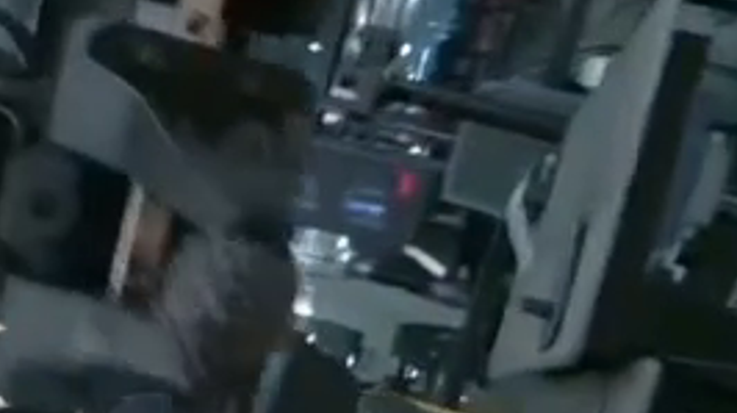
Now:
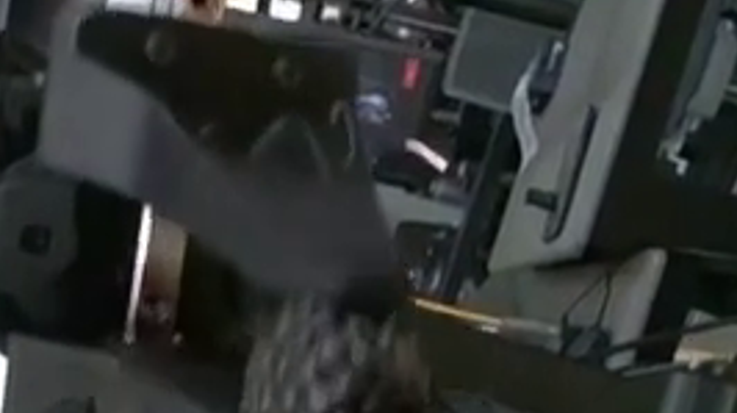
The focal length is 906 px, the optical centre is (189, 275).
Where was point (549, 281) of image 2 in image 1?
[548, 389]
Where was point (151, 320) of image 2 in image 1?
moved
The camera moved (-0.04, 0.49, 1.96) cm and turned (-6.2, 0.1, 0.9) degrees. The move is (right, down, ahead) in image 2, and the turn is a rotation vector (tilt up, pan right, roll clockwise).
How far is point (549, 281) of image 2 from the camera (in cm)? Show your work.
Same point in image 1: (548, 389)
Lens distortion: small
With the camera's turn undone = (548, 389) rotated by (6.2, -0.1, -0.9) degrees = (545, 285)
Disparity in x = 545 - 549 = -4 px, too small to triangulate
Estimated depth ≈ 123.7 cm
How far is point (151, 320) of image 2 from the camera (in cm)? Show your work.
Same point in image 1: it moved, so can't triangulate
Estimated depth ≈ 18.4 cm
